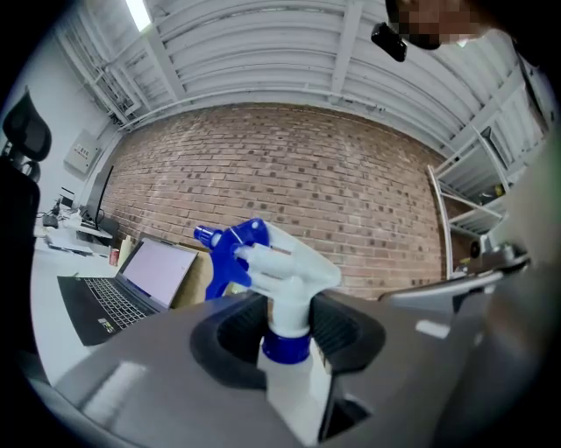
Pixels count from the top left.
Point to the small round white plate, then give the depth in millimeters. can't see any small round white plate
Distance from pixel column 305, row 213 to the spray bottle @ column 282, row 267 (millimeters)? 656 millimetres
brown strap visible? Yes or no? no
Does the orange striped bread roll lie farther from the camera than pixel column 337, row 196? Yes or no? orange striped bread roll not found
